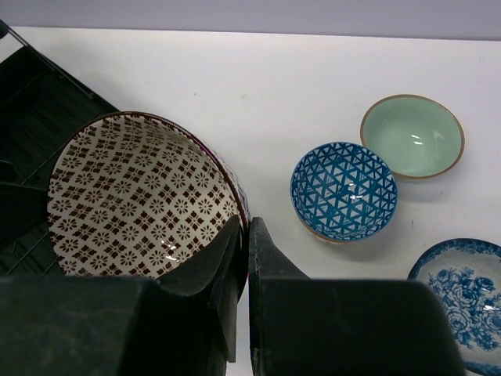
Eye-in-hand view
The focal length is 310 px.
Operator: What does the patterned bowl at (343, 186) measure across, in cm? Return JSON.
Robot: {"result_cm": 11.7}
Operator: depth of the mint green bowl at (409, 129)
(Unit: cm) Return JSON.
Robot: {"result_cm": 40.7}
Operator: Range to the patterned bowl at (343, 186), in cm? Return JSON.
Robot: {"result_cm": 39.2}
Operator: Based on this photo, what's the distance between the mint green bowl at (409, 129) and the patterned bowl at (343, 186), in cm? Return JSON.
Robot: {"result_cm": 12.1}
